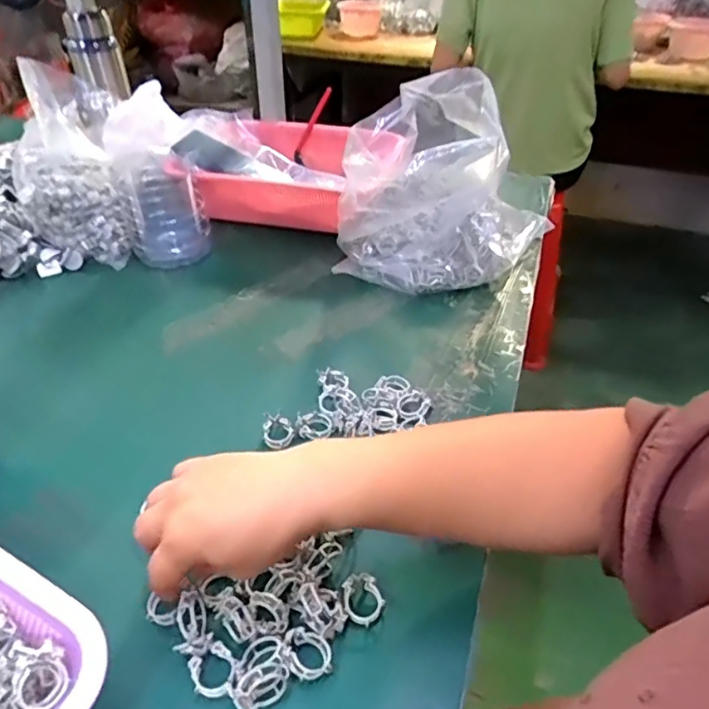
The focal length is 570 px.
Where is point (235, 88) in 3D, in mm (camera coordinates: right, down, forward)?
(-413, -922, 1976)

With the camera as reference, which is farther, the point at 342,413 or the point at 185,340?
the point at 185,340

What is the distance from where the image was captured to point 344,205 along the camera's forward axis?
60.5 cm

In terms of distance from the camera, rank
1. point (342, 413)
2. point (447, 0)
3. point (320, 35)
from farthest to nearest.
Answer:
point (320, 35), point (447, 0), point (342, 413)

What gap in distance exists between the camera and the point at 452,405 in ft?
1.68

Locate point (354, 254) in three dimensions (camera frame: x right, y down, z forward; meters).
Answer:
(0.000, -0.118, 0.675)

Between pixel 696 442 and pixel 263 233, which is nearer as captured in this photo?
pixel 696 442

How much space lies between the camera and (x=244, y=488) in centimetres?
32.3

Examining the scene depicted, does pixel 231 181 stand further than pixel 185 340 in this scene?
Yes

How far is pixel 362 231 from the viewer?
2.210ft

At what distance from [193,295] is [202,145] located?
0.24 metres

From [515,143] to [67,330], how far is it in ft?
4.10

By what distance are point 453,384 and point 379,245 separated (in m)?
0.22

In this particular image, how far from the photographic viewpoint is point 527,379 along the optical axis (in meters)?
1.54

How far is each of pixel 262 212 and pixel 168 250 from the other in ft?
0.43

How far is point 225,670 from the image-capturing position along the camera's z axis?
33.9 cm

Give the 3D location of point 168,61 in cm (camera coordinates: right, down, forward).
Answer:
(-61.7, -97.2, 189.0)

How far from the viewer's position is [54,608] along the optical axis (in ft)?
0.99

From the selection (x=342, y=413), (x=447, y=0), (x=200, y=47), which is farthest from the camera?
(x=200, y=47)

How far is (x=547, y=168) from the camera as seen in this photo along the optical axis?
1.56 m

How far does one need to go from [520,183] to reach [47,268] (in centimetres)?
65.2

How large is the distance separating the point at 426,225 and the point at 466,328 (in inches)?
5.29

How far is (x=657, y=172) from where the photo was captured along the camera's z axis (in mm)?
2415
